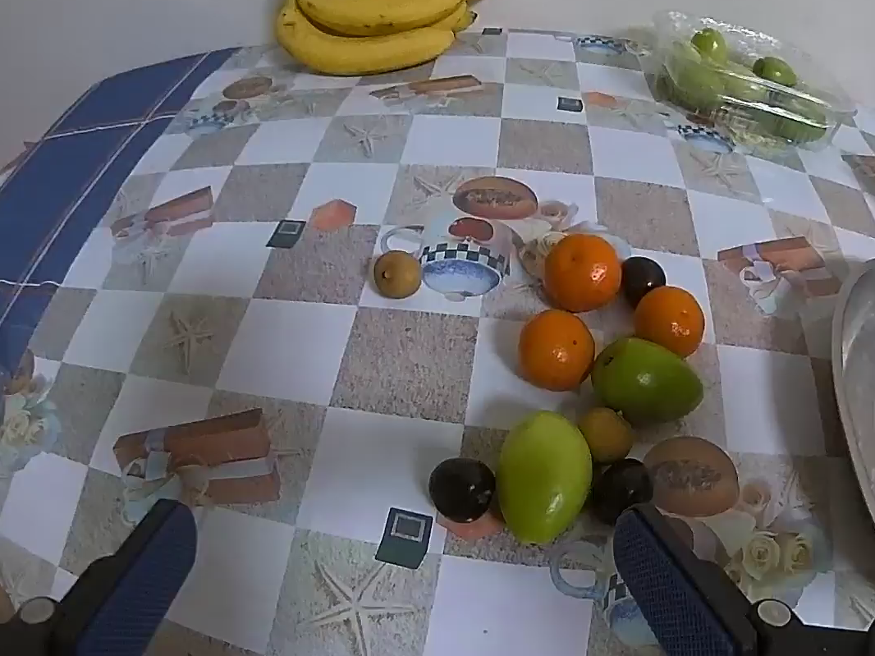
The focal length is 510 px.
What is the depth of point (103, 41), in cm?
50.7
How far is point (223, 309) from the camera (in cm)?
28.8
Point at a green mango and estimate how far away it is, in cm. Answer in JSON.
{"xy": [639, 379], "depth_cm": 19.8}
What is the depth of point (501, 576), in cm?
19.4
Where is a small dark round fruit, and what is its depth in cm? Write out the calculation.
Pixel: (462, 487)
Opposite edges: (429, 483), (493, 496)
Span in the image = sqrt((493 - 429)^2 + (496 - 483)^2) = 65 px
Actual span: about 2.6 cm
Depth = focal length * actual span / span in the image = 510 * 2.6 / 65 = 20.4 cm
